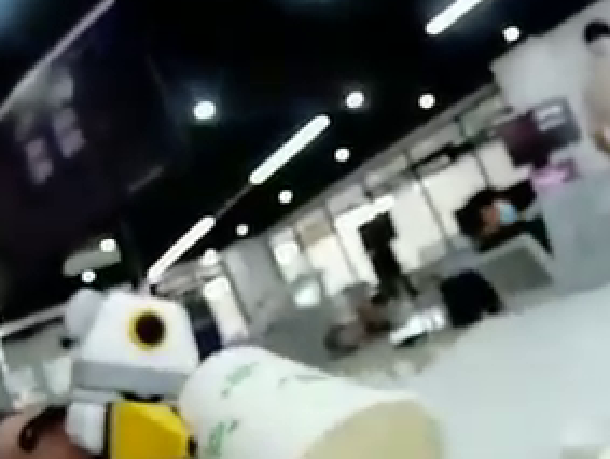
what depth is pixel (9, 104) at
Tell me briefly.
The range from the camera to pixel (9, 104) is 0.72 m.

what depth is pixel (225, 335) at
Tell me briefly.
The range from the camera to pixel (225, 335) is 5.67 m.

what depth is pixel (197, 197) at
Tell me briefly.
The range from the camera to pixel (197, 197) is 5.51 m.

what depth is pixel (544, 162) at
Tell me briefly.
The range from the camera to pixel (544, 162) is 2.80 m.

